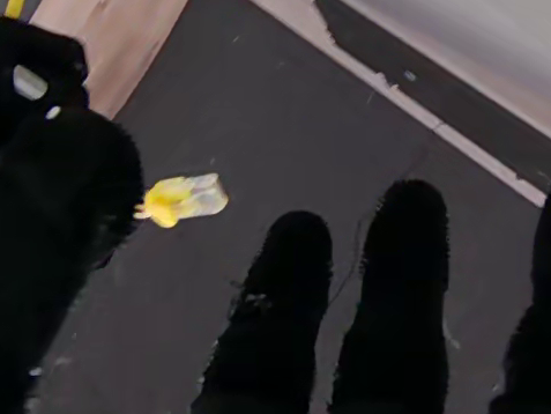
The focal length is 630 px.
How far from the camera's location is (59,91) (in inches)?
9.91

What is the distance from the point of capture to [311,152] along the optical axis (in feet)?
2.26

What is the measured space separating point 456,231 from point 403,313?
20.41 inches

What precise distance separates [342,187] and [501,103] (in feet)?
0.60

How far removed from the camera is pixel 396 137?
25.24 inches

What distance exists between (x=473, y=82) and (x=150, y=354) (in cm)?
47.4

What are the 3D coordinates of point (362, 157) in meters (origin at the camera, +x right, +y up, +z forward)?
(0.093, 0.053, 0.659)

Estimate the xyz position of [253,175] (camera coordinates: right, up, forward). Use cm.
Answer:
(-2.3, 3.8, 72.4)

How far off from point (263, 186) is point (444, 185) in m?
0.21

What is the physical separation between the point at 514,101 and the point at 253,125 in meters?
0.30

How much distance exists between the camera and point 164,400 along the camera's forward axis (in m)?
0.75

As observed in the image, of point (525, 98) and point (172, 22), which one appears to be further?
point (172, 22)

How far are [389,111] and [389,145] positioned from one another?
36 mm

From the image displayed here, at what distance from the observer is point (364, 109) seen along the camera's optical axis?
66.3cm

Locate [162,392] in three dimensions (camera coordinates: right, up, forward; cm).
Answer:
(-12.5, -20.7, 75.1)

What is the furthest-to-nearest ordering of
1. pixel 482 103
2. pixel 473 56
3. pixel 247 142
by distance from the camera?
pixel 247 142 > pixel 482 103 > pixel 473 56

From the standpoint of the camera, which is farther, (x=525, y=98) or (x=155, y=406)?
(x=155, y=406)

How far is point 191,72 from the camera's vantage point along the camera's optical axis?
0.79 meters

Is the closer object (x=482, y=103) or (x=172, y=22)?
(x=482, y=103)

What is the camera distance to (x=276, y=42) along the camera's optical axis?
2.382 ft

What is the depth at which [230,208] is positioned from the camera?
73.6 cm

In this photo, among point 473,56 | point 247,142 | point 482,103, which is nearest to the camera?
point 473,56

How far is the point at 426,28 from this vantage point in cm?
52.1
